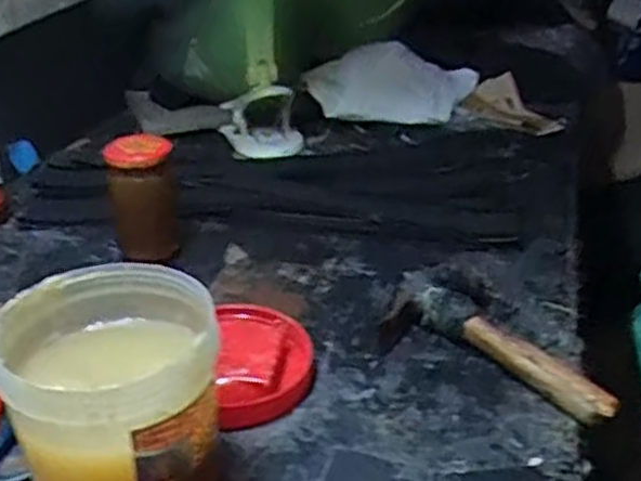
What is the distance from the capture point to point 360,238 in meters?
0.743

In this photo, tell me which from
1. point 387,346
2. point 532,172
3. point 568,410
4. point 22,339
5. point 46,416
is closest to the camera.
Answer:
point 46,416

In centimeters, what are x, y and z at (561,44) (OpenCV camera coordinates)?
(32.5, -26.4, 104.8)

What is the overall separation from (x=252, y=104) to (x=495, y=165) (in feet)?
0.958

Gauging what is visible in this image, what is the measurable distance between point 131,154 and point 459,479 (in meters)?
0.382

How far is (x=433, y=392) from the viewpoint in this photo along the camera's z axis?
555mm

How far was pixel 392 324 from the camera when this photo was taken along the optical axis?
2.010ft

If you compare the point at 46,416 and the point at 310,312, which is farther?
the point at 310,312

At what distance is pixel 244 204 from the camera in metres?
0.787

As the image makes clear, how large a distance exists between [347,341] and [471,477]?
0.160 metres

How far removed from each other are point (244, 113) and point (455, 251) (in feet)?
1.130

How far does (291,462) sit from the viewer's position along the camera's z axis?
1.632 ft

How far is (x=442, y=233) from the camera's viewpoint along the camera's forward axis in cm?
74.6

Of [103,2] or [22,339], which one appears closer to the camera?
[22,339]

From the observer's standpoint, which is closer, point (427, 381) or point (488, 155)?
point (427, 381)

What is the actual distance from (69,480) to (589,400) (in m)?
0.333

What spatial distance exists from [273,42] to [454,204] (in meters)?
0.299

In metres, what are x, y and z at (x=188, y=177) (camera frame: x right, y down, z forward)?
(-0.144, -0.070, 0.834)

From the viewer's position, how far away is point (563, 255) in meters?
0.716

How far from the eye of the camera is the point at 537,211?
2.562 feet

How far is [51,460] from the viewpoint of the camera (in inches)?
15.76

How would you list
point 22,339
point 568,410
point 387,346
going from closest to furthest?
point 22,339 < point 568,410 < point 387,346

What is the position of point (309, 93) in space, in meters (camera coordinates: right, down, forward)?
(-0.015, -0.186, 0.969)
